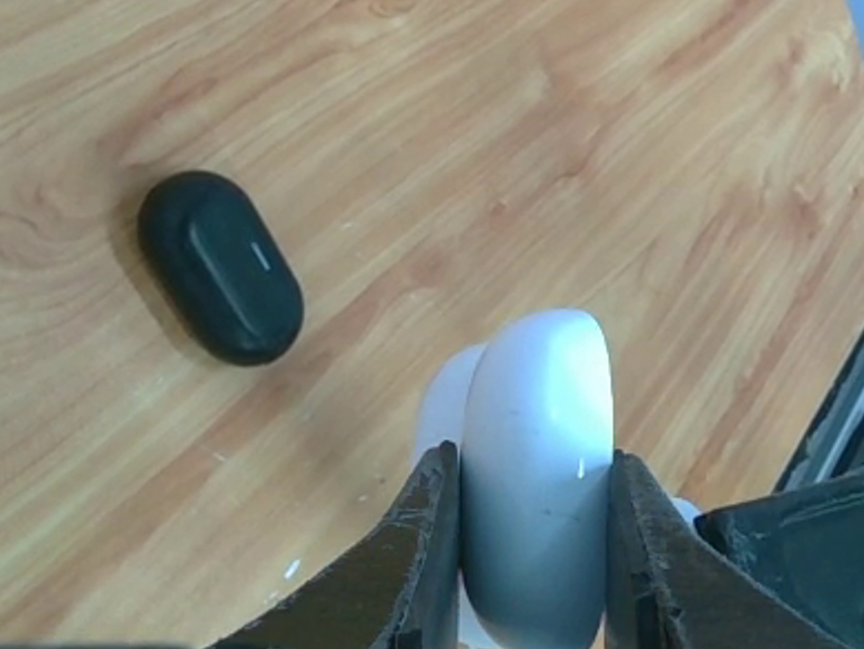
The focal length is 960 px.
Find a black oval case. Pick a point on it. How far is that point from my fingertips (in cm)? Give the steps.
Where the fingertips would meet: at (538, 468), depth ≈ 14.9 cm
Black oval case: at (207, 245), depth ≈ 30.0 cm
Ahead = object depth - fingertip depth = 30.0 - 14.9 = 15.1 cm
Right of the fingertips ≈ -10.5 cm
Down from the fingertips ≈ -5.2 cm
Total distance = √(ahead² + right² + down²) = √(15.1² + (-10.5)² + (-5.2)²) = 19.1 cm
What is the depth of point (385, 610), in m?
0.087
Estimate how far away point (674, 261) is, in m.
0.529
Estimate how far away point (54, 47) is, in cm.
28.7
